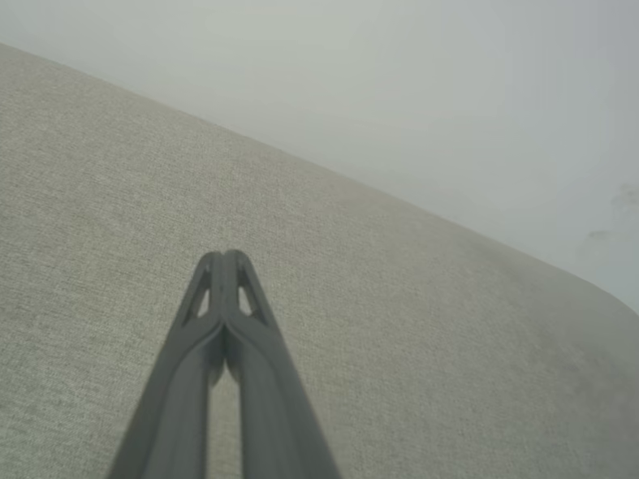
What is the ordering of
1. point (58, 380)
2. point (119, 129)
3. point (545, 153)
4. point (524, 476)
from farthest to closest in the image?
point (545, 153)
point (119, 129)
point (524, 476)
point (58, 380)

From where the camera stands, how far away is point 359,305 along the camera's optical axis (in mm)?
318

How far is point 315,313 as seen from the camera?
28.7 cm

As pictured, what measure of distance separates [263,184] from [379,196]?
169 millimetres

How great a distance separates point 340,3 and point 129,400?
564 millimetres

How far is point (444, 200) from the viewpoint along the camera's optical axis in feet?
2.562

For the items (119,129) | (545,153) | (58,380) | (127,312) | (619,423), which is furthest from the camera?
(545,153)

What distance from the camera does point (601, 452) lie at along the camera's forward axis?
345 mm

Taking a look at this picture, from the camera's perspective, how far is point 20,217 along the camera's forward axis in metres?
0.216

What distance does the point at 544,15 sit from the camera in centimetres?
60.0

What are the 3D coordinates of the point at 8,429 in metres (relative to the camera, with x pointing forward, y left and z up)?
(0.146, 0.131, -0.082)

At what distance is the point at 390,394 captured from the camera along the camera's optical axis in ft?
0.889

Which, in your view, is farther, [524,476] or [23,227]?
[524,476]

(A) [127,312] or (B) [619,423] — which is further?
(B) [619,423]

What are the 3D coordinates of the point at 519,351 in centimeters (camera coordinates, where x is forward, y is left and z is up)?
(38.3, -17.1, -9.7)

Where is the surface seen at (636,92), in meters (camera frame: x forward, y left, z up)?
(0.690, -0.485, 0.227)

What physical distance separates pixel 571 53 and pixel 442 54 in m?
0.188

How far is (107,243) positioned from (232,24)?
1.457ft

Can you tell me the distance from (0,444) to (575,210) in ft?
2.998

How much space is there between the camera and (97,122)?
0.334 metres

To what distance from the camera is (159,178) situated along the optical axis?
311 millimetres

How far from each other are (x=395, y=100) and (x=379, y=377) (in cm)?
49.3
